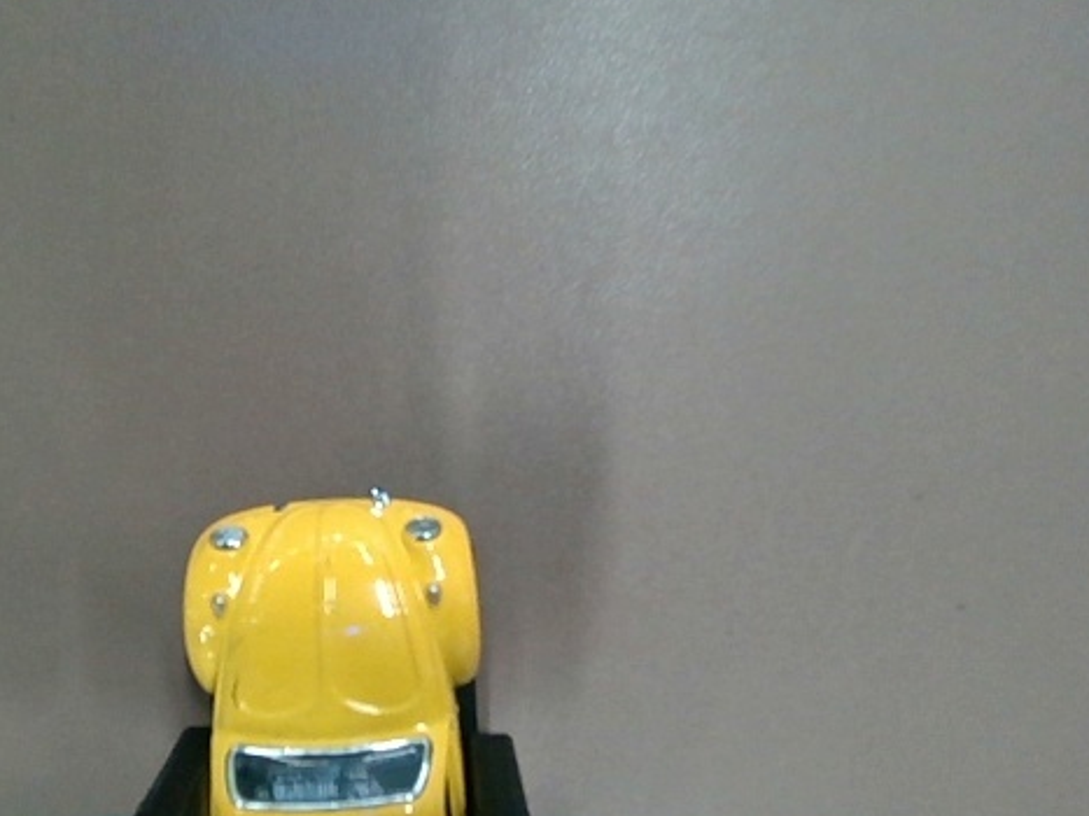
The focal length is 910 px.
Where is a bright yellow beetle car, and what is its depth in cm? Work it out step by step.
Location: (329, 612)
Edges: (213, 754), (460, 748)
Size in pixels = √((460 − 213)² + (754 − 748)²) = 247 px
True size ≈ 3.5 cm
Depth = focal length × true size / size in pixels = 910 × 3.5 / 247 = 12.9 cm
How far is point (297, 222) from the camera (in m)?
0.164
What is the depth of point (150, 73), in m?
0.164
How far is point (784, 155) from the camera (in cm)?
16.5
